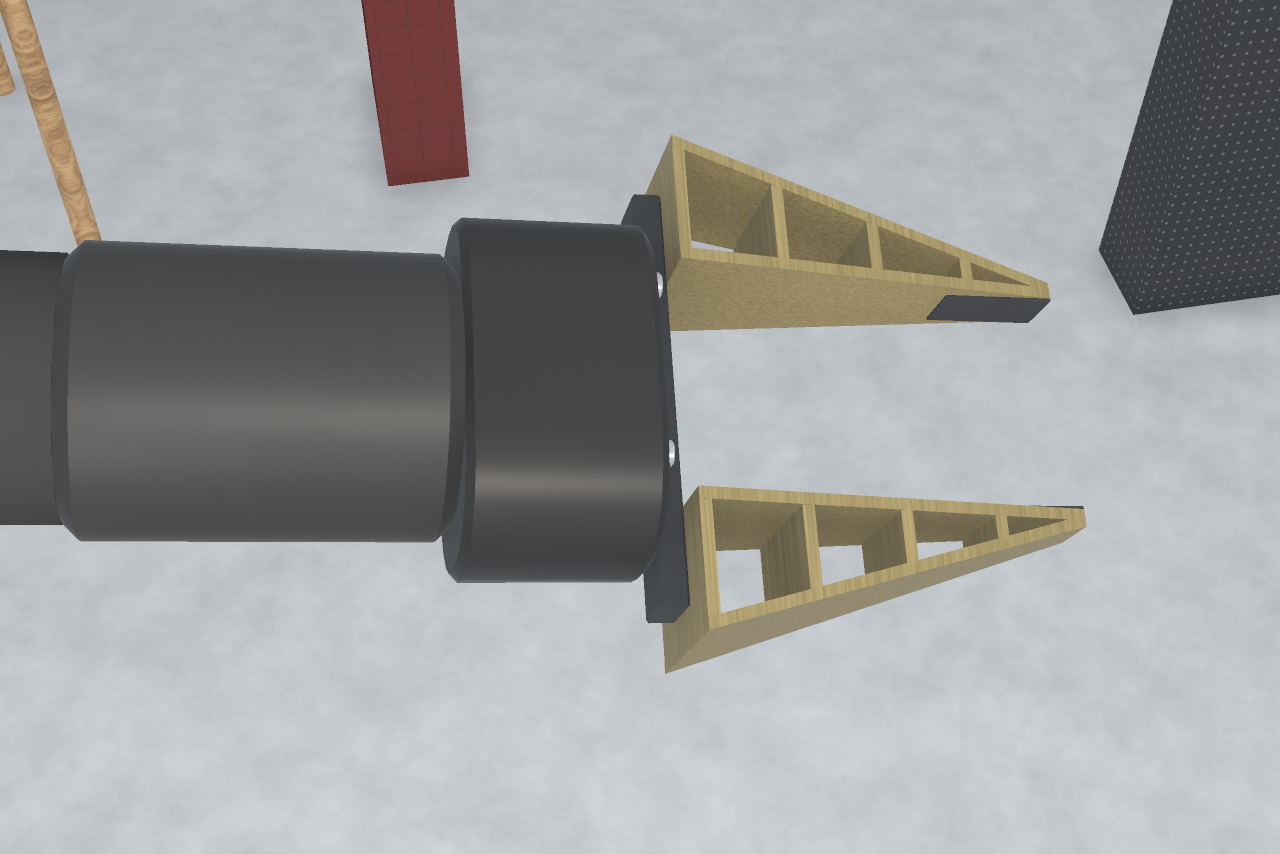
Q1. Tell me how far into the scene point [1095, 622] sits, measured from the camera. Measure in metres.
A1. Approximately 1.67m

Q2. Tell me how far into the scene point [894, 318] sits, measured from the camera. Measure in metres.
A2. Approximately 0.36m

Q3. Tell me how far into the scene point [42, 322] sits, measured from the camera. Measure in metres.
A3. Approximately 0.29m

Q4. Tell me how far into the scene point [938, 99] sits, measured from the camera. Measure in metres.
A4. Approximately 2.20m

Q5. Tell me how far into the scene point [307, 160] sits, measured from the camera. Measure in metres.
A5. Approximately 2.11m

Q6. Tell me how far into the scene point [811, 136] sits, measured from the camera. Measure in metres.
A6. Approximately 2.15m

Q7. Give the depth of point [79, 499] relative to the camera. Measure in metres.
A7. Approximately 0.29m

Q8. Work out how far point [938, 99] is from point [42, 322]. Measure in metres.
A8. Approximately 2.01m

